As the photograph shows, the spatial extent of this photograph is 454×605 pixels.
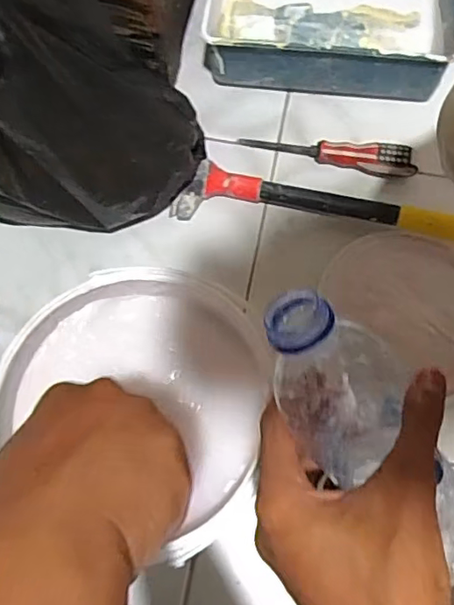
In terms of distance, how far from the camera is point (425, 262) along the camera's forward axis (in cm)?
57.1

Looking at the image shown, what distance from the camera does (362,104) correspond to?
0.648 meters

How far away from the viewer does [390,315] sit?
55.7cm

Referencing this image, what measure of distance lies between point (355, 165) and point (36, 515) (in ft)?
1.630

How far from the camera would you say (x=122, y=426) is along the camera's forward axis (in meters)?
0.257

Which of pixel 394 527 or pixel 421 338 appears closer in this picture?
pixel 394 527

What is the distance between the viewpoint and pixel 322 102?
2.151 ft

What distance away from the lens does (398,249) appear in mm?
574

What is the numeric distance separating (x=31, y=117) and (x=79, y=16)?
9.6 centimetres

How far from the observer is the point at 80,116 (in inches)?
18.60

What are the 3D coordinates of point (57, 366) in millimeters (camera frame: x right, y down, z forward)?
(-118, 43, 409)

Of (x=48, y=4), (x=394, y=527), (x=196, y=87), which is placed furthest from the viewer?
(x=196, y=87)

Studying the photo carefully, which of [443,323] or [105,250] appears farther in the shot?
[105,250]

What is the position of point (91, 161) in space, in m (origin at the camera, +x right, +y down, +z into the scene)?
(-0.122, -0.129, 0.506)

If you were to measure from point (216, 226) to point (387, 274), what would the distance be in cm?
18.8

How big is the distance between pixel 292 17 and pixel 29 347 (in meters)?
0.515

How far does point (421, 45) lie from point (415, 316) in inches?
13.30

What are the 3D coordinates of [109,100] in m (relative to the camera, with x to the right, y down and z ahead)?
(-0.103, -0.179, 0.488)

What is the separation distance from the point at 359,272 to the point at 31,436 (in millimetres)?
390

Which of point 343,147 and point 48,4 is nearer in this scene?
point 48,4

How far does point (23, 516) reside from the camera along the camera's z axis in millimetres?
214

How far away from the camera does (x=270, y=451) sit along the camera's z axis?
291 millimetres

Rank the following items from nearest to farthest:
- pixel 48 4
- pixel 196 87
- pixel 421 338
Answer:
pixel 48 4 → pixel 421 338 → pixel 196 87
